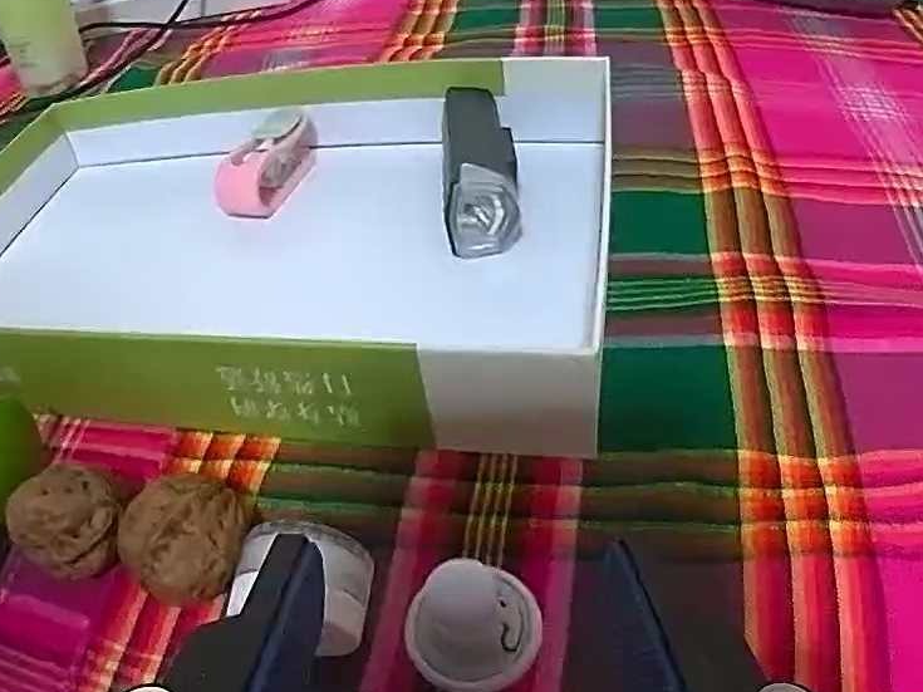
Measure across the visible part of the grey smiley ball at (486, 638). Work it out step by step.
Real size ≈ 2.6 cm
Edges: (413, 596), (531, 664)
Apparent size = sqrt((531 - 413)^2 + (664 - 596)^2) = 136 px
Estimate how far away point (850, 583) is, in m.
0.143
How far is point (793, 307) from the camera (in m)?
0.202
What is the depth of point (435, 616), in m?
0.139
